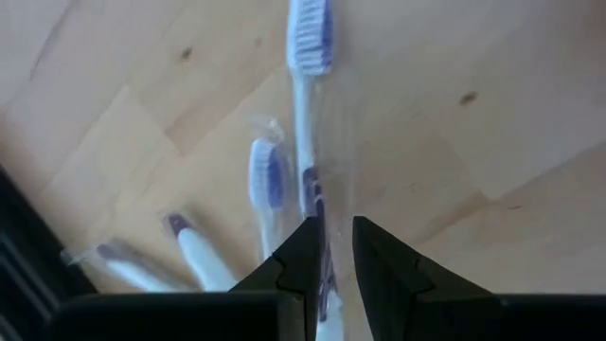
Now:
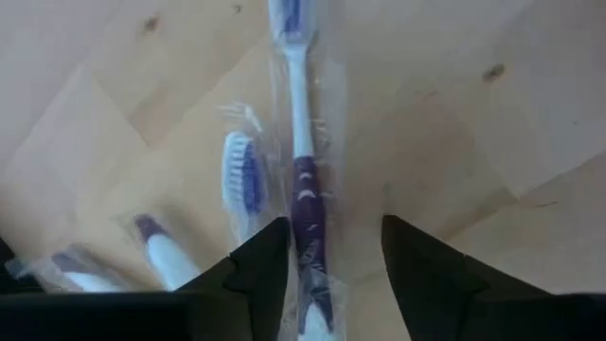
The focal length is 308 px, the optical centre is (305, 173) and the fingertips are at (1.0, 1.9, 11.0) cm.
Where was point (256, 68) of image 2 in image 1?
[273, 91]
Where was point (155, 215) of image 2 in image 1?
[183, 213]
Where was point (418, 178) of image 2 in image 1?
[409, 182]
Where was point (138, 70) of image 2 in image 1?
[174, 91]
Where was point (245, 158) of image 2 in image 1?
[270, 161]
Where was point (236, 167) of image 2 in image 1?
[262, 168]
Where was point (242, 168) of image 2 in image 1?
[267, 169]
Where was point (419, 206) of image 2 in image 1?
[411, 206]
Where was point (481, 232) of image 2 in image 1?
[461, 229]
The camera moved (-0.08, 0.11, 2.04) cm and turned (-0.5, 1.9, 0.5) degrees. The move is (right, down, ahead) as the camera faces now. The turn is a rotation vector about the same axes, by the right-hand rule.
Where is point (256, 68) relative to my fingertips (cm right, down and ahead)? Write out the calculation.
In image 1: (273, 91)
Lens distortion: small
With the camera's turn undone = (273, 91) rotated by (0.5, -1.9, -0.5) degrees = (262, 88)
Parallax in y = 88 - 68 = 20 px
Pixels from centre = 88 - 173 = -85 px
Depth = (focal length · move down - pixels from centre · move ahead) / parallax = (308 · 0.11 - (-85) · 2.04) / 20 = (33.88 - (-173.4)) / 20 = 207.28 / 20 = 10.4 cm
Right of the camera = (x - centre x) · depth / focal length = (256 - 305) · 10.4 / 308 = -1.7 cm
Down from the camera = (y - centre y) · depth / focal length = (68 - 173) · 10.4 / 308 = -3.5 cm
From the fingertips = (right, down, depth) - fingertips = (-1.7, -3.5, 10.4) - (1.0, 1.9, 11.0) = (-2.7, -5.4, -0.6) cm
If I closed now, would that point be between the fingertips? no
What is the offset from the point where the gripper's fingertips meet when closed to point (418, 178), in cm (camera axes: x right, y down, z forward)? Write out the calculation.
In image 1: (409, 182)
Lens distortion: small
With the camera's turn undone = (409, 182) rotated by (0.5, -1.9, -0.5) degrees = (398, 178)
Parallax in x = 398 - 418 = -20 px
Pixels from centre = 398 - 305 = 93 px
Depth = (focal length · move right - pixels from centre · move ahead) / parallax = (308 · (-0.08) - 93 · 2.04) / (-20) = (-24.64 - 189.72) / (-20) = -214.36 / (-20) = 10.7 cm
Right of the camera = (x - centre x) · depth / focal length = (418 - 305) · 10.7 / 308 = 3.9 cm
Down from the camera = (y - centre y) · depth / focal length = (178 - 173) · 10.7 / 308 = 0.2 cm
From the fingertips = (right, down, depth) - fingertips = (3.9, 0.2, 10.7) - (1.0, 1.9, 11.0) = (2.9, -1.7, -0.3) cm
If I closed now, would that point be between the fingertips? maybe
